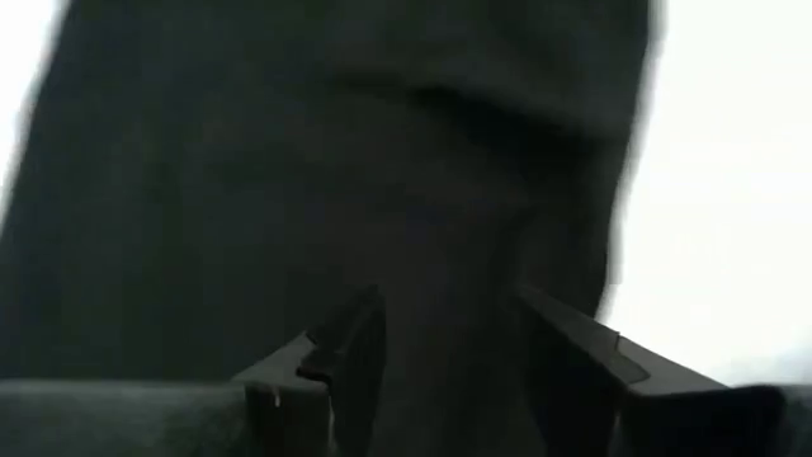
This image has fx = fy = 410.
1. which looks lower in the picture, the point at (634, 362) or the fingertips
the point at (634, 362)
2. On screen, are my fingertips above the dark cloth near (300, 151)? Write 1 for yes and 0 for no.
0
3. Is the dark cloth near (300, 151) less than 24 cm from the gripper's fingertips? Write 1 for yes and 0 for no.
1
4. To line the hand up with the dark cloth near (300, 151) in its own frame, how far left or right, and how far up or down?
left 5.7 cm / up 2.6 cm
